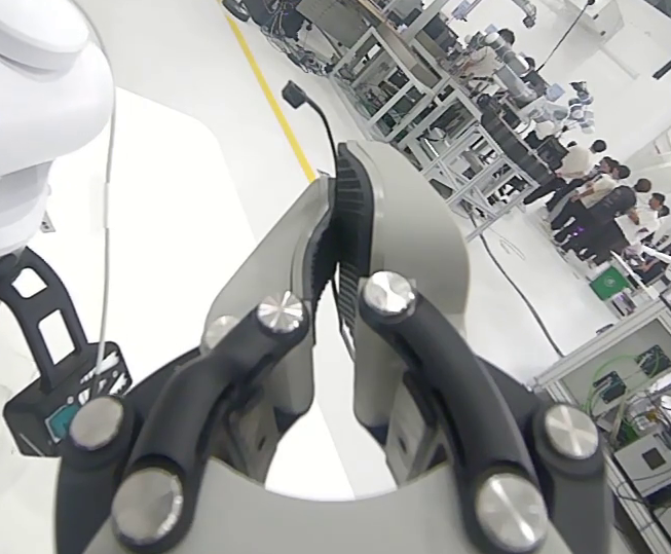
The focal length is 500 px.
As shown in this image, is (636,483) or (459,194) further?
(459,194)

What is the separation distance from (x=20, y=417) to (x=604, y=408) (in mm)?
3335

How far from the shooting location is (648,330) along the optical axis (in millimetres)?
2805

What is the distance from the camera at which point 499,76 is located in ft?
14.022

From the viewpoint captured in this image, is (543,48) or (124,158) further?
(543,48)

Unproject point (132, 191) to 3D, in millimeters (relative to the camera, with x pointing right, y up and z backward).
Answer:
(-273, 115, -644)

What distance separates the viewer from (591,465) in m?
0.075

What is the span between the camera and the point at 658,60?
544.5cm

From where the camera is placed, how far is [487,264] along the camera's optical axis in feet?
14.482

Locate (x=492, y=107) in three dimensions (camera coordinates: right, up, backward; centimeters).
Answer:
(137.9, 145.0, -406.6)

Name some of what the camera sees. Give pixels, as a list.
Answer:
- slim black zip tie (296, 96)

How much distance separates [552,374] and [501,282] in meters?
1.359

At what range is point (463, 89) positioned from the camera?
4.202 m

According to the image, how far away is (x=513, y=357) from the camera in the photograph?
135.80 inches

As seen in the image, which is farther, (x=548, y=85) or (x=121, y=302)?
(x=548, y=85)

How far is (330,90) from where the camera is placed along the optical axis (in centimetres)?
452.1

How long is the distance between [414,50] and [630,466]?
364.3 cm

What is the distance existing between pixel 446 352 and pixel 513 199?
4.193m
